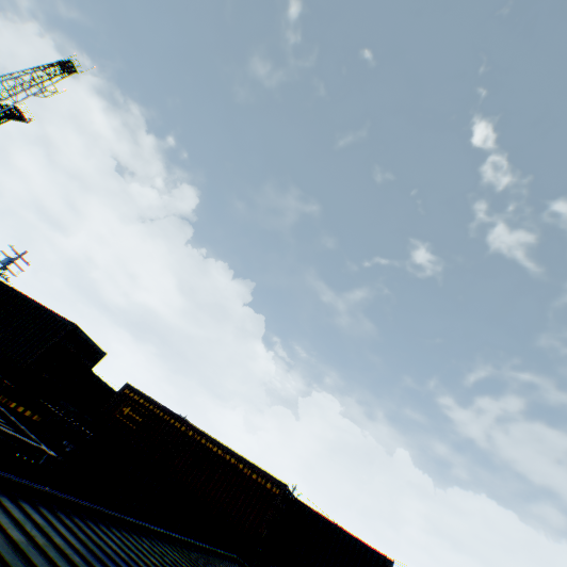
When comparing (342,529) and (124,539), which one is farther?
(342,529)

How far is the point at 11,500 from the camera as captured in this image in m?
3.72

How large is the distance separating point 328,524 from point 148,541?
15498mm

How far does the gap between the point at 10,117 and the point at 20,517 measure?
5948 centimetres

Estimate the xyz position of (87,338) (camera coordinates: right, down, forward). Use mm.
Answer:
(-8995, 2554, 16644)

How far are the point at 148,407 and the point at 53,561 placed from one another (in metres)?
20.0

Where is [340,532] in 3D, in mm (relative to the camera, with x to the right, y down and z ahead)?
(3042, 12747, 17623)

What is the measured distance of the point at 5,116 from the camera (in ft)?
152

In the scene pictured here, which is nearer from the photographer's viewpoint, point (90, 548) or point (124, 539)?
point (90, 548)

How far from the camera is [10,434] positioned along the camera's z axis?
5.74 meters

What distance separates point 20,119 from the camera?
159 ft

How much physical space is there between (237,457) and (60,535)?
639 inches

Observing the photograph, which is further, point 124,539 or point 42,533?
point 124,539

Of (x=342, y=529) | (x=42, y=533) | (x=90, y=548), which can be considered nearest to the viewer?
(x=42, y=533)

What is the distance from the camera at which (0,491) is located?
367 centimetres

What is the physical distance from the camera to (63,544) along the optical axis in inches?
138

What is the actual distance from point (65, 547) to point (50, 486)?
66.3 ft

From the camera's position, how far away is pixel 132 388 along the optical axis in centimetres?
2243

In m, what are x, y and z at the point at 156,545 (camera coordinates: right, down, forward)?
(-2.05, 4.30, 5.87)

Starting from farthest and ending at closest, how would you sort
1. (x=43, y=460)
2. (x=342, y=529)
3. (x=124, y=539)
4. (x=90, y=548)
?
1. (x=342, y=529)
2. (x=43, y=460)
3. (x=124, y=539)
4. (x=90, y=548)

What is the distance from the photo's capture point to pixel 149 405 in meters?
21.5

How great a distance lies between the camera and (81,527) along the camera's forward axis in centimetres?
431

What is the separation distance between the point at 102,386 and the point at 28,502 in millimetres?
33428
